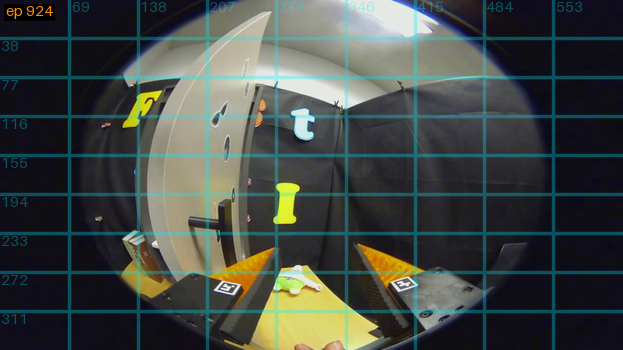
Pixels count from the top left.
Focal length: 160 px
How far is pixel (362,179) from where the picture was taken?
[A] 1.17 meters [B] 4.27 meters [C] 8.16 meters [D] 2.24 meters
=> [A] 1.17 meters
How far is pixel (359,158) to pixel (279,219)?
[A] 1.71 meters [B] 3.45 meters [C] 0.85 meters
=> [C] 0.85 meters
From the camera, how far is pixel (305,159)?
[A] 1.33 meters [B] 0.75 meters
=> [A] 1.33 meters
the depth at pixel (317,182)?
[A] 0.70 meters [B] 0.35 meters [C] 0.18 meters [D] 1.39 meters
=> [D] 1.39 meters
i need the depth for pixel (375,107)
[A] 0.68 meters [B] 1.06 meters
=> [B] 1.06 meters
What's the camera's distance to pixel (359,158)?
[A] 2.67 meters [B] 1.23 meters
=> [B] 1.23 meters
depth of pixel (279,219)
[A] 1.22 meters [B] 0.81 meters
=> [A] 1.22 meters
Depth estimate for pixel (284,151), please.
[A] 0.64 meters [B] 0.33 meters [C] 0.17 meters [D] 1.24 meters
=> [D] 1.24 meters
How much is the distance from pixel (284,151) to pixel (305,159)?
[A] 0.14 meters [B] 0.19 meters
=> [B] 0.19 meters
